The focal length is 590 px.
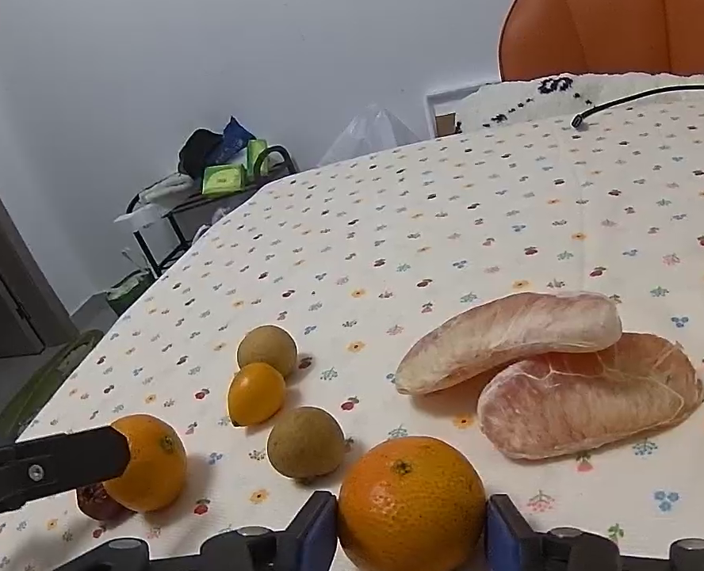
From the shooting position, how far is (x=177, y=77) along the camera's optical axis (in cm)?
197.6

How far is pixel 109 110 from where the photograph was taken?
2.151 meters

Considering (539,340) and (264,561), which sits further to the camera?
(539,340)

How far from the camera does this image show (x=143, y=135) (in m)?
2.163

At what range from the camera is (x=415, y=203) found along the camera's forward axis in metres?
0.402

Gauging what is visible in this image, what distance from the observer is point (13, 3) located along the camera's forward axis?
1991 mm

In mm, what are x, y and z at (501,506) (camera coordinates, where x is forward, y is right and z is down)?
(122, 33, 49)

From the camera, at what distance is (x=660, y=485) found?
0.149m

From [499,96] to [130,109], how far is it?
68.35 inches

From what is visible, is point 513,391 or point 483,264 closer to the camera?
point 513,391

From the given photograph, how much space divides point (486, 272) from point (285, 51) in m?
1.718

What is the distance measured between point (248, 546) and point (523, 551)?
0.161 feet

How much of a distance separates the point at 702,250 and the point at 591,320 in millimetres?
117

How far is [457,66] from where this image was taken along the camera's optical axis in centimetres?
165.7

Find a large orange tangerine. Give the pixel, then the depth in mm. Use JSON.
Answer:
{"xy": [411, 511], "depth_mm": 124}

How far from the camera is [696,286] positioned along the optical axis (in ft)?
0.719

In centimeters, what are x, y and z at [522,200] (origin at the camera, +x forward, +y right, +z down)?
(34.9, 10.2, -5.3)

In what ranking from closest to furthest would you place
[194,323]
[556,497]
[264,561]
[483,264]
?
[264,561] < [556,497] < [483,264] < [194,323]
